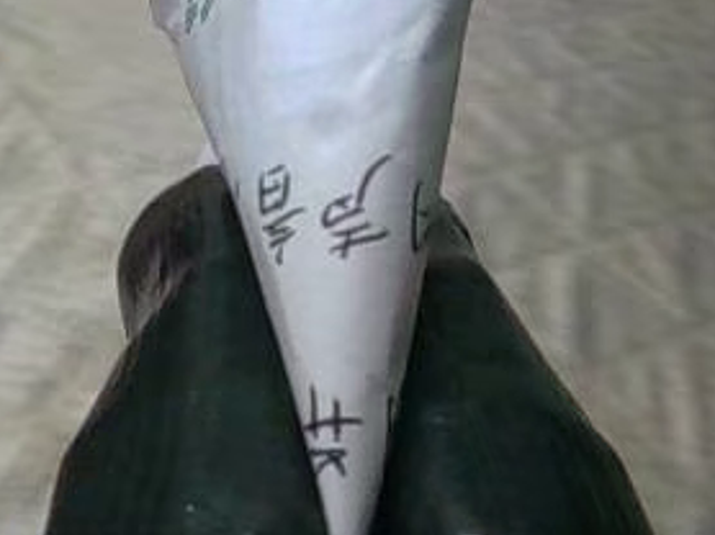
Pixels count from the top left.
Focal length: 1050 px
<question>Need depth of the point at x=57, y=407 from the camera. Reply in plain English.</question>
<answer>Measured from the camera, the point at x=57, y=407 is 576 millimetres away.</answer>
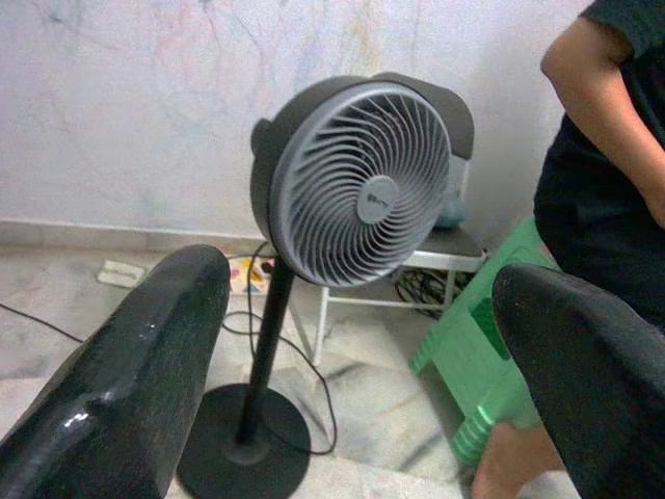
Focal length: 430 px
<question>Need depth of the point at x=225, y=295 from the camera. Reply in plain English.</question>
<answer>Measured from the camera, the point at x=225, y=295 is 99 millimetres away.</answer>
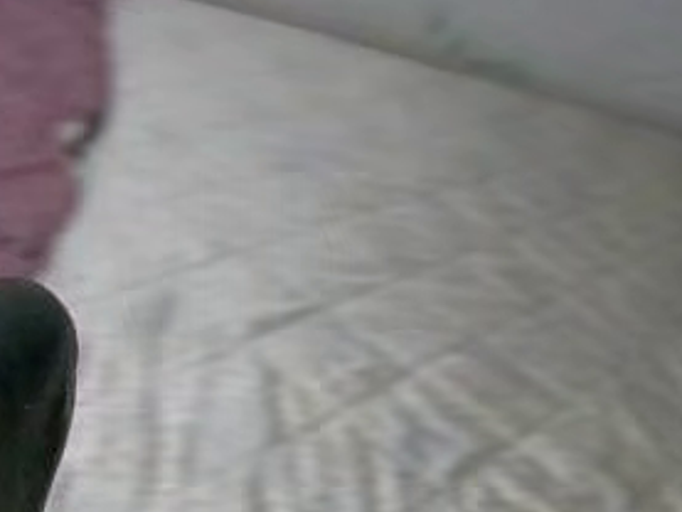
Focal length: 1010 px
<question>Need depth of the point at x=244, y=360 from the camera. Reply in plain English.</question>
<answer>Measured from the camera, the point at x=244, y=360 is 733 millimetres away.</answer>
